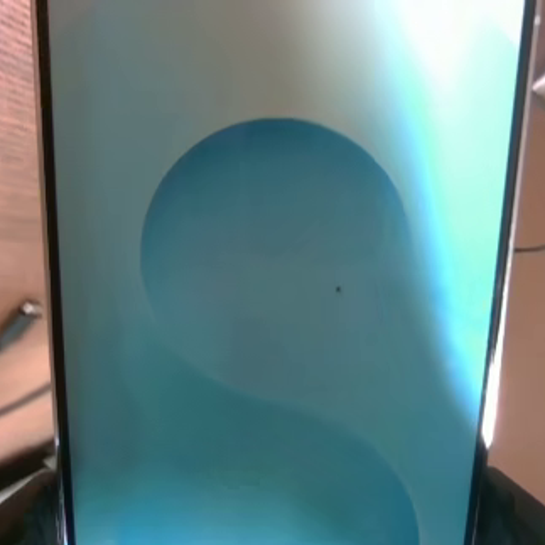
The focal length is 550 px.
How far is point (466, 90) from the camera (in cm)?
8.0
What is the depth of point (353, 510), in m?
0.093
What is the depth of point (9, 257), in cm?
23.2
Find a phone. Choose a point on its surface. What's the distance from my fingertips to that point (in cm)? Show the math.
Where the fingertips would meet: pixel (262, 499), depth ≈ 9.5 cm
Phone: pixel (284, 134), depth ≈ 8.1 cm
Ahead = object depth - fingertip depth = 8.1 - 9.5 = -1.4 cm
Right of the fingertips ≈ 0.3 cm
Down from the fingertips ≈ -5.9 cm
Total distance = √(ahead² + right² + down²) = √((-1.4)² + 0.3² + (-5.9)²) = 6.1 cm
